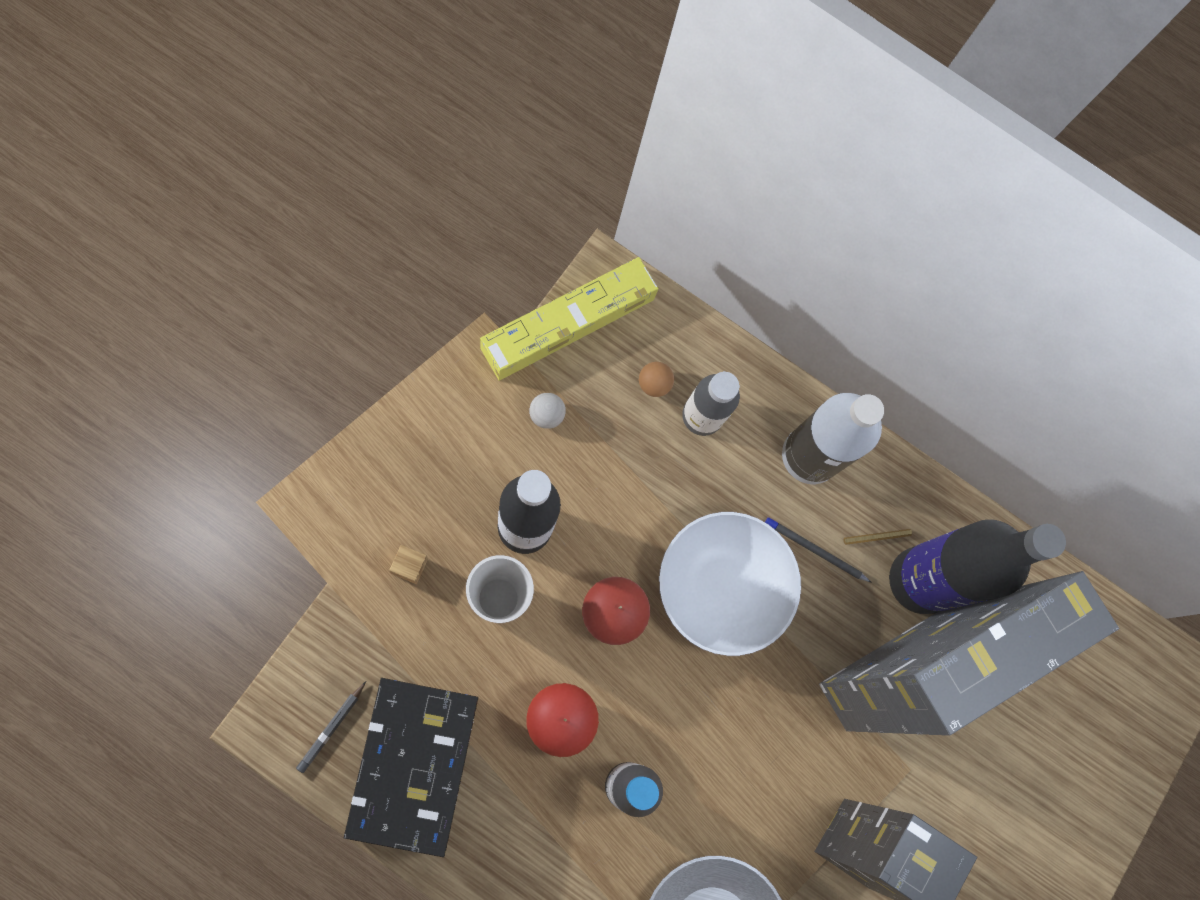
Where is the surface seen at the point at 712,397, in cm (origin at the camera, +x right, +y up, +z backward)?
(11.7, 5.5, -120.8)

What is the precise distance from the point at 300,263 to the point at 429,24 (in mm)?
579

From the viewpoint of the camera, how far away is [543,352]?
1.293 m

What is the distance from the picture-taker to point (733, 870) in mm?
1194

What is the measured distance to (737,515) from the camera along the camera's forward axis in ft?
4.107

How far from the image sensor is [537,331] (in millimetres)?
1280

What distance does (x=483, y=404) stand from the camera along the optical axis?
4.251 feet

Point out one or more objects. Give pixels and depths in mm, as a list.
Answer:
- bottle (970,565): 1101 mm
- box (411,768): 1138 mm

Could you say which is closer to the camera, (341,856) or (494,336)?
(494,336)

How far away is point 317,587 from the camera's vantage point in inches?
82.96

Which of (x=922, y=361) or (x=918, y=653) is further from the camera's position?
(x=922, y=361)

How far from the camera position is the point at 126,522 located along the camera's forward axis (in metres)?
2.099

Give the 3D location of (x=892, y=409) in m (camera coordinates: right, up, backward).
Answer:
(0.383, 0.053, -1.520)

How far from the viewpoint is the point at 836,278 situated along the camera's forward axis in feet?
4.333

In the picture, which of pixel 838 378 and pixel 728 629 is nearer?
pixel 728 629

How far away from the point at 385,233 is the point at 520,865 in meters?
1.415

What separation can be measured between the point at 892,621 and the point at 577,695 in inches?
14.53

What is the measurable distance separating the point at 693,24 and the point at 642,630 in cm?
60.1
